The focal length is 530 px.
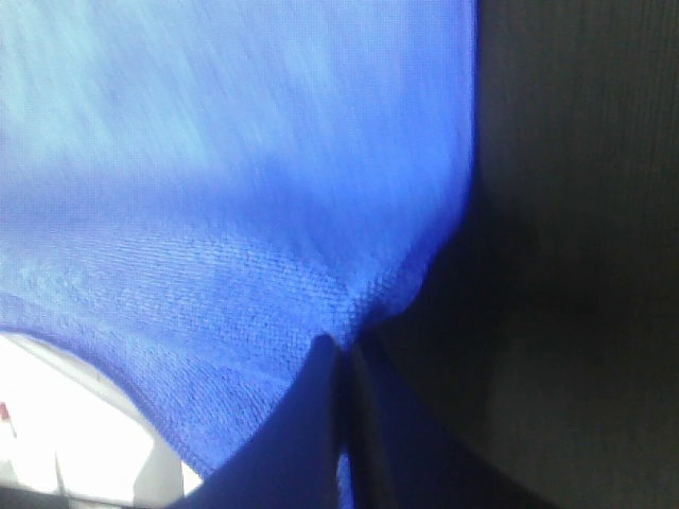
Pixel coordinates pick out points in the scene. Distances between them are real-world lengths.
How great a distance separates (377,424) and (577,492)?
95 millimetres

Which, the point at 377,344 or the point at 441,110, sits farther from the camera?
the point at 441,110

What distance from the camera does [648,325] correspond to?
12.2cm

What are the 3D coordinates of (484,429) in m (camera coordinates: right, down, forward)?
(0.041, 0.055, 0.153)

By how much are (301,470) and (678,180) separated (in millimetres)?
95

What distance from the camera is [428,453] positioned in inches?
2.83

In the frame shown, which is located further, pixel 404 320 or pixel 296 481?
pixel 404 320

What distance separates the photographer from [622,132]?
0.11 meters

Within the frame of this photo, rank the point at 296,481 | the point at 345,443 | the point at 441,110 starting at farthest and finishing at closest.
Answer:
the point at 441,110 → the point at 345,443 → the point at 296,481

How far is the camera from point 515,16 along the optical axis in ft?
0.39

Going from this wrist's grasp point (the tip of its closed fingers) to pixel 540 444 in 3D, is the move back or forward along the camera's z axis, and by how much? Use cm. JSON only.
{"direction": "forward", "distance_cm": 2.5}

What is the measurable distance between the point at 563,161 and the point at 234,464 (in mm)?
95

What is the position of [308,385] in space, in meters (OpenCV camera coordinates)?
(-0.005, 0.026, 0.092)

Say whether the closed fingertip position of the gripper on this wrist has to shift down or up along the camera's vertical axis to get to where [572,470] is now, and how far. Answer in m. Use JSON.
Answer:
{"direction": "down", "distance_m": 0.031}

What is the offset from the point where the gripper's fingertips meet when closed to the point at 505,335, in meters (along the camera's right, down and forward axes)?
(0.044, -0.005, 0.021)

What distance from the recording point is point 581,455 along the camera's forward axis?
0.14 meters

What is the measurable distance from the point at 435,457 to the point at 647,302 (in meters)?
0.08

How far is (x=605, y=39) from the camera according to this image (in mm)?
110

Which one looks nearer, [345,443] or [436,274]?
[345,443]

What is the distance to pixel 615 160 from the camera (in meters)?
0.12

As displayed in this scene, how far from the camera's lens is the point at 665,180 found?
112mm

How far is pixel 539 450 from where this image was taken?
146 mm

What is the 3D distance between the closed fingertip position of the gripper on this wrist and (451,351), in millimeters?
44

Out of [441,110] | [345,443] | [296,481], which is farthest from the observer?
[441,110]

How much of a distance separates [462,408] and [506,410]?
0.042 ft

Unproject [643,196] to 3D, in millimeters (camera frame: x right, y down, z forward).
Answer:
(65, -8, 115)

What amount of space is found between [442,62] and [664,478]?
11.5 centimetres
